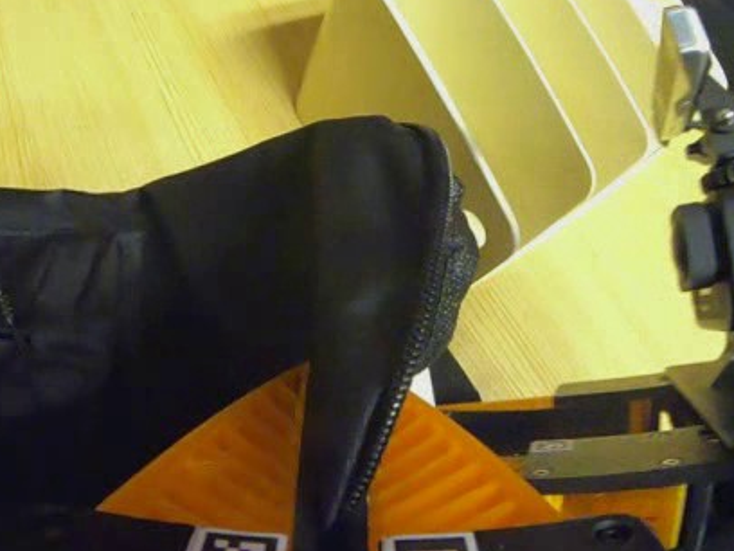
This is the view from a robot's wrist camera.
Which of these is closer to the viewer: point (110, 207) or point (369, 420)? -> I'd say point (369, 420).
Which of these is closer to the viewer: point (572, 197) or point (135, 258)? -> I'd say point (135, 258).
Which of these is closer to the viewer: point (409, 238) or point (639, 81)? -> I'd say point (409, 238).
How far is point (313, 503) from me, looking through this camera, in meters? -> The depth is 0.098 meters.
Taking depth into account, what's the distance between point (313, 503) and point (409, 238), in meters? -> Best guess: 0.075 meters.
Find the distance between point (135, 258) and point (110, 207). In meters, please. -> The distance is about 0.037 meters.
How far apart are point (639, 81) and point (369, 420) in real space, point to point, in meters? -> My estimate is 0.438 meters.
